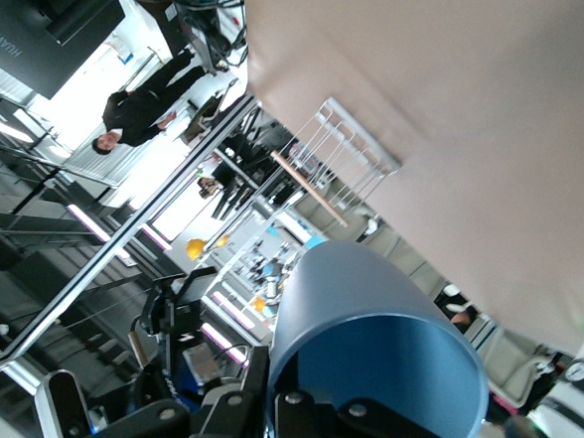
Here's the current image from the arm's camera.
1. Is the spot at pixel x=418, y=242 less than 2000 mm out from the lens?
yep
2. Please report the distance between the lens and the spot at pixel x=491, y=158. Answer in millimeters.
605 mm
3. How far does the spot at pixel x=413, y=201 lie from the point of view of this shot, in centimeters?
102 cm
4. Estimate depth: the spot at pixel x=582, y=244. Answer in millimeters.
605 mm
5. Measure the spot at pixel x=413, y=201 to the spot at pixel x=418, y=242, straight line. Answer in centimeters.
33 cm
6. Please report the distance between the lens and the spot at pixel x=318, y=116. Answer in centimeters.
97 cm
